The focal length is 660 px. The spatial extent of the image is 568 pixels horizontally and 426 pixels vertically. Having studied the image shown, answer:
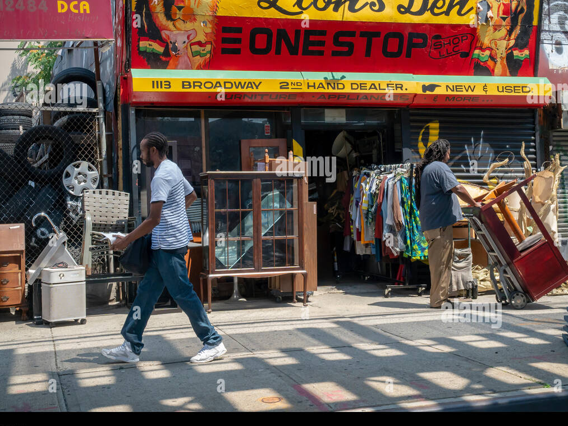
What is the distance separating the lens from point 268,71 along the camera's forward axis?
10.2m

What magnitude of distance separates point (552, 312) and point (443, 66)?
476 centimetres

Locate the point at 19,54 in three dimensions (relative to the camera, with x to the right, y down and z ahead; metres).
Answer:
(-10.51, -6.32, 26.32)

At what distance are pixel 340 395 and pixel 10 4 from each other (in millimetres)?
7477

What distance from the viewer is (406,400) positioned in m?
4.62

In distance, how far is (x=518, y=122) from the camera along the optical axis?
11227 mm

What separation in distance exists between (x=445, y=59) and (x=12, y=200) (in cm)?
718

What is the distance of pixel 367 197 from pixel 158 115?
11.2 feet

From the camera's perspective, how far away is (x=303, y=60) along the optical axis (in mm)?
10327

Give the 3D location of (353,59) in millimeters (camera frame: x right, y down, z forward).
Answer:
(1128, -2475, 10517)

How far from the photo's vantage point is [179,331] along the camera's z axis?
23.9 feet

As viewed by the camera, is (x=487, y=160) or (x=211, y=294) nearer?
(x=211, y=294)

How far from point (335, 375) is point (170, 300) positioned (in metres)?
4.39

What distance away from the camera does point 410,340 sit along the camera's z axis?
660 cm

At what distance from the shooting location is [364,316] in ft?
26.2

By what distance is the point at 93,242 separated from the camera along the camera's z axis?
930 cm

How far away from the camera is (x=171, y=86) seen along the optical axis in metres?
9.37

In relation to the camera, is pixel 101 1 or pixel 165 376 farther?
pixel 101 1

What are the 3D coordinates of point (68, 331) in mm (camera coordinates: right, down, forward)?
(-2450, 1350, 7598)

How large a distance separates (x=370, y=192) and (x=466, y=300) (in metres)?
2.11
